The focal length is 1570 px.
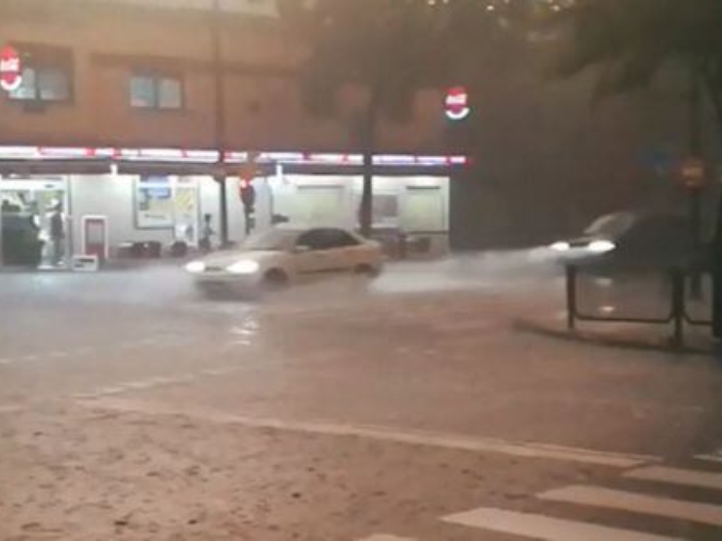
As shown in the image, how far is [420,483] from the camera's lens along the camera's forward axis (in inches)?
411

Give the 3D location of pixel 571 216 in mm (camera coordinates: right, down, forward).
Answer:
(8590, -2198, 63758)

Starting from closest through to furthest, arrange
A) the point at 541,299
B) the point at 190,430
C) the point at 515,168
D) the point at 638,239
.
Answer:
the point at 190,430
the point at 541,299
the point at 638,239
the point at 515,168

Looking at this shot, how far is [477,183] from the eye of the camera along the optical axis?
6264 cm

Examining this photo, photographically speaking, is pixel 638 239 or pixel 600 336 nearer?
pixel 600 336

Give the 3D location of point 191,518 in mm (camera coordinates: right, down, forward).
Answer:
(-1018, 1492, 9450)

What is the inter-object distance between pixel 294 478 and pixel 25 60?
129 feet

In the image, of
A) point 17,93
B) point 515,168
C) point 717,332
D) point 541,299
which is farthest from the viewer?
point 515,168

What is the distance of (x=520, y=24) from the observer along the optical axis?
4477cm

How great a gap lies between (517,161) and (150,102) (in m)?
17.0

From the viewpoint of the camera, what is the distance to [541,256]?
4747 centimetres

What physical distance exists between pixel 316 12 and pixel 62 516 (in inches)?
1540

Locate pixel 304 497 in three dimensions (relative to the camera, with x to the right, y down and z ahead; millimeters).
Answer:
(-362, 1454, 10071)

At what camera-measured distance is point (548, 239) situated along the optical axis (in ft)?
211

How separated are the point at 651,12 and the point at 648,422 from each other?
27.4ft

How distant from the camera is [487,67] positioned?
180ft

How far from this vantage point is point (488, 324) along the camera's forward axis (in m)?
24.5

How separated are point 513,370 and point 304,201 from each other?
39.7 metres

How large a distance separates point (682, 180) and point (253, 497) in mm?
22245

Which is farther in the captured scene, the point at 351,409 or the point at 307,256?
the point at 307,256

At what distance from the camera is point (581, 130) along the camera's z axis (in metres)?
61.9

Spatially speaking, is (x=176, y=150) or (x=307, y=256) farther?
(x=176, y=150)

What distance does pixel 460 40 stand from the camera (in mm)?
48576
